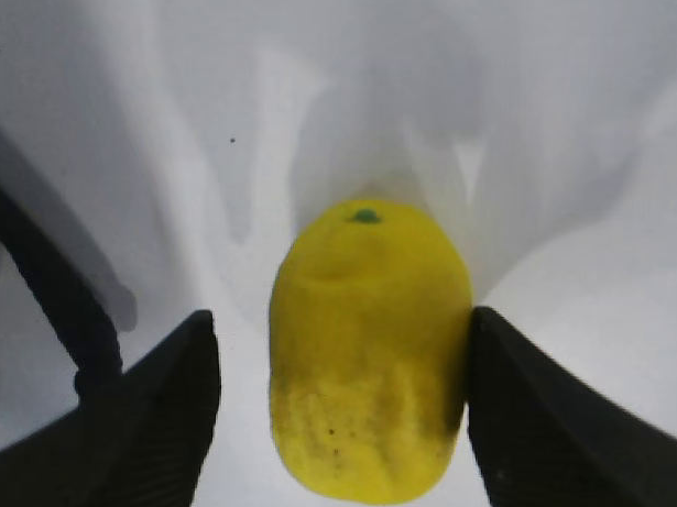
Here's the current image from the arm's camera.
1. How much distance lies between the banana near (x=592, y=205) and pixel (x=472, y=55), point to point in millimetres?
I can't see the banana here.
2. Say the depth of pixel (x=254, y=212). (Unit: millimetres)
approximately 150 mm
